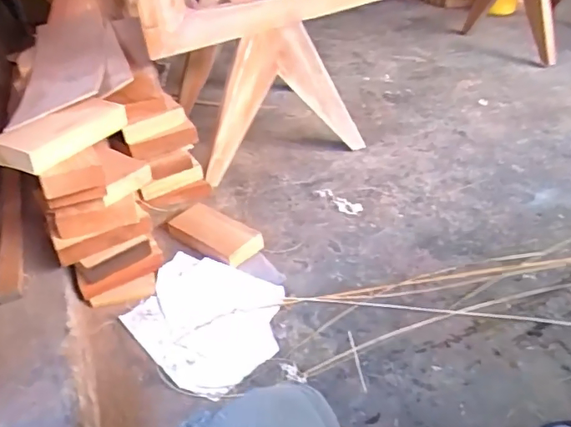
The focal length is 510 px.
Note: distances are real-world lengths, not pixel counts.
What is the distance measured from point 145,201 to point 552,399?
94.0 centimetres

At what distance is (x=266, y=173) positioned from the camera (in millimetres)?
1381

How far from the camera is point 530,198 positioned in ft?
4.041

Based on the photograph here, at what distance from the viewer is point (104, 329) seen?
3.299ft

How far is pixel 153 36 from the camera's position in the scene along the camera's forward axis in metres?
1.119

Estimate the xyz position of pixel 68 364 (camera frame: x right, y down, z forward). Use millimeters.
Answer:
(-350, 244, 835)

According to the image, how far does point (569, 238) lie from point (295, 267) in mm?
595

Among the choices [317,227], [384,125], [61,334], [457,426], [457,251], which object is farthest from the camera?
[384,125]

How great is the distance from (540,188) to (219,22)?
2.864 feet

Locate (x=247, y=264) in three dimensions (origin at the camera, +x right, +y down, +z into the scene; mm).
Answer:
(-83, 113, 1128)

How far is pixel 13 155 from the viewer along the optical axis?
2.764 feet

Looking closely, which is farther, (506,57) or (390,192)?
(506,57)

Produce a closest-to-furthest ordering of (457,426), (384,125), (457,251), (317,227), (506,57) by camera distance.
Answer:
(457,426) → (457,251) → (317,227) → (384,125) → (506,57)

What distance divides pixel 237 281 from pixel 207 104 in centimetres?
90.2

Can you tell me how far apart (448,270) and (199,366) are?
53.4 cm

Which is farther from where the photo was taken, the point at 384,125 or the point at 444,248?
the point at 384,125

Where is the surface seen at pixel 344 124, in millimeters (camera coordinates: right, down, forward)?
(164, -248, 1425)

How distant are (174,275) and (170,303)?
2.87 inches

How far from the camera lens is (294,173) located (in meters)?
1.447

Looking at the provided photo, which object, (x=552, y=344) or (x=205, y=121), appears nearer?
(x=552, y=344)

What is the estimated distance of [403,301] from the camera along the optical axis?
0.998 meters

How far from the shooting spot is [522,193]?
49.19 inches

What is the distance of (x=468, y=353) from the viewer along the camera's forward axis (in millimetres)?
895
